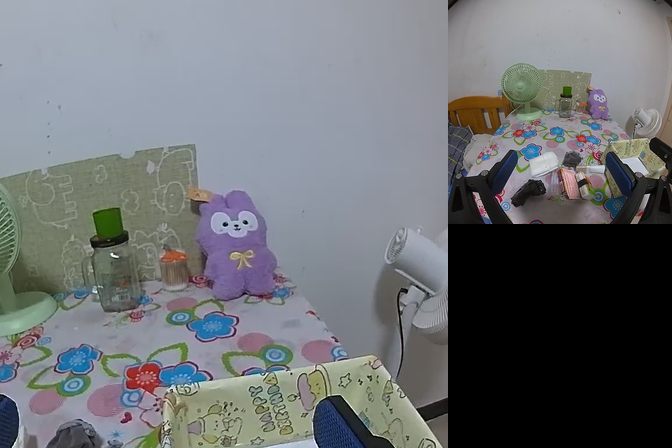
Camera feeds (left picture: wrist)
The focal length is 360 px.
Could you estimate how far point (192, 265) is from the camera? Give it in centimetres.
78.5 centimetres.
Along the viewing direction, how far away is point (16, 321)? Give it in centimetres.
56.7 centimetres.
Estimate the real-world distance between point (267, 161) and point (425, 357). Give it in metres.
0.824 metres.
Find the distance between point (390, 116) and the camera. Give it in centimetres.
78.5 centimetres.
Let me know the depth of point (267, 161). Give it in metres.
0.764 metres.
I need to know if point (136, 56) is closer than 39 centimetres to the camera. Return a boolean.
False
